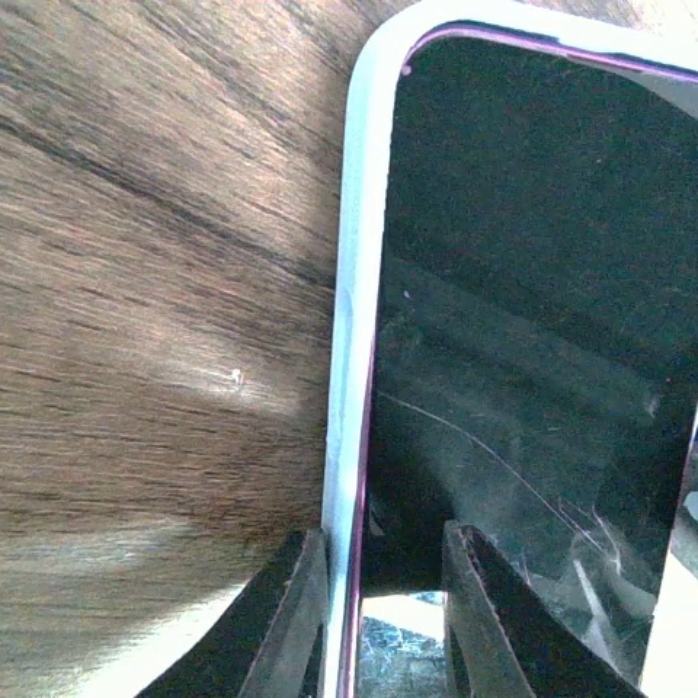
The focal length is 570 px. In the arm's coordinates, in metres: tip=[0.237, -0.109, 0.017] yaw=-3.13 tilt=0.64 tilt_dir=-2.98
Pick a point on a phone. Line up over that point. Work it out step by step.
Phone: at (551, 167)
Where the gripper would land: (384, 561)
Offset right in the picture ~ 0.028 m
Offset up in the picture ~ 0.062 m
Picture right, in the arm's axes = (cos(yaw), sin(yaw)) = (cos(-3.13), sin(-3.13)) = (-1.000, -0.012)
Picture up, in the arm's axes = (-sin(yaw), cos(yaw)) = (0.012, -1.000)
Move = offset right * picture right + offset up * picture up = 0.028 * (-1.000, -0.012) + 0.062 * (0.012, -1.000) = (-0.027, -0.062) m
New position = tip + move = (0.237, -0.109) + (-0.027, -0.062) = (0.210, -0.171) m
Distance to move = sqrt((-0.027)**2 + (-0.062)**2) = 0.068 m
Already lined up (within 0.02 m)? 0.068 >= 0.02, so no
